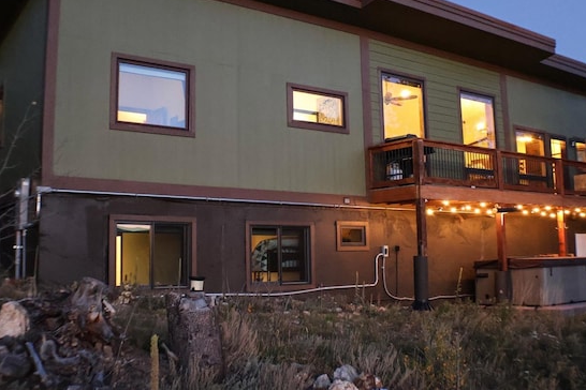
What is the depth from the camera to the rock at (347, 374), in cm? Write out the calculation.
Opposite edges: (332, 374), (358, 374)
Real span across the line of sight ≈ 26.3 cm
Span in pixels = 358 - 332 = 26 px
Focal length ≈ 670 px
Distance from the camera = focal length * real span / span in pixels = 670 * 26.3 / 26 = 677.7 cm
